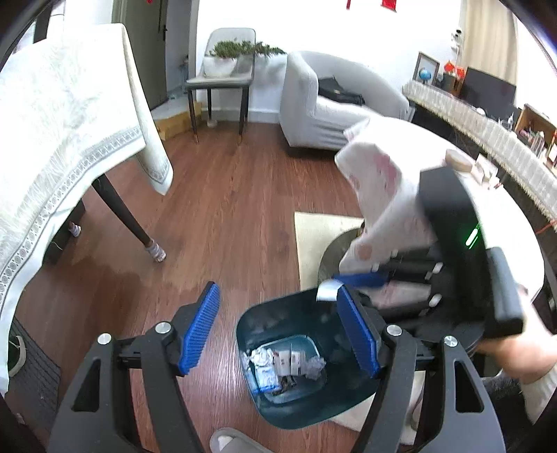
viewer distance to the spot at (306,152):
130.0 cm
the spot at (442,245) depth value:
7.5 cm
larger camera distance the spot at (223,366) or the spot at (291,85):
the spot at (291,85)
